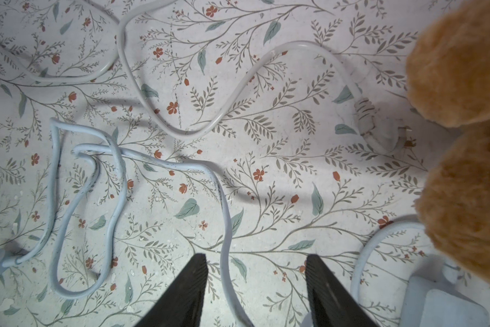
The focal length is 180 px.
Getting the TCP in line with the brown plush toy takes 9.9 centimeters to the right and 8.5 centimeters up.
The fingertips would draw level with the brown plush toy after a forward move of 3.5 centimeters.
